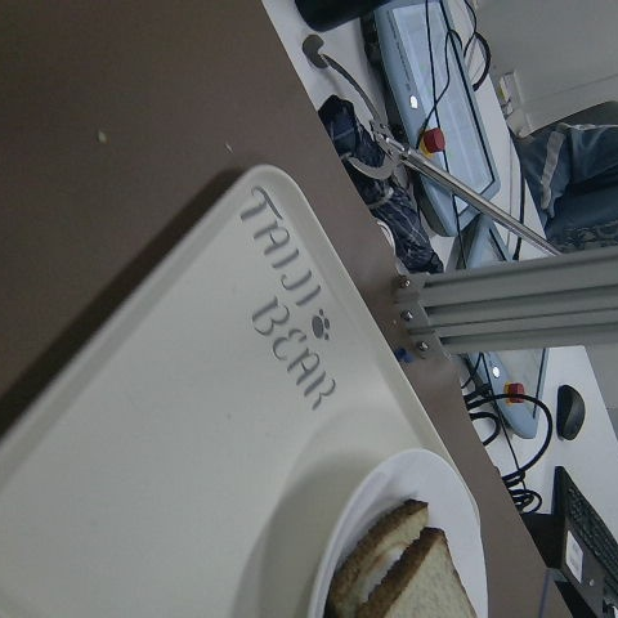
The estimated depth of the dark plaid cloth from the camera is 65 centimetres.
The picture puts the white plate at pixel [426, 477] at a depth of 43 centimetres.
